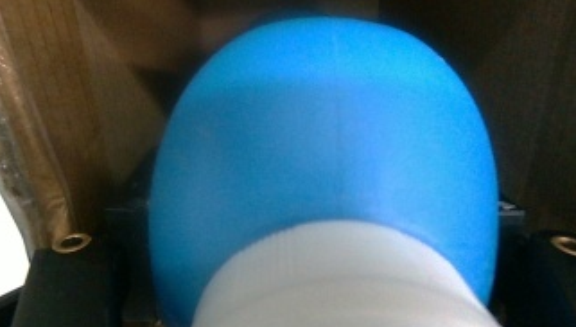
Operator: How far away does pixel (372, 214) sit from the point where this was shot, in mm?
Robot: 69
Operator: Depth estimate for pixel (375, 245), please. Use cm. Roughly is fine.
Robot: 6
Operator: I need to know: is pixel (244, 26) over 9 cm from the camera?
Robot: yes
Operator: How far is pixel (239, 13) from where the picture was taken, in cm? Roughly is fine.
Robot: 19
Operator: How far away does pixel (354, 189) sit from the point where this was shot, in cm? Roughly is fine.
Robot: 7
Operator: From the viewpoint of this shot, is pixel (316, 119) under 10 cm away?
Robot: yes
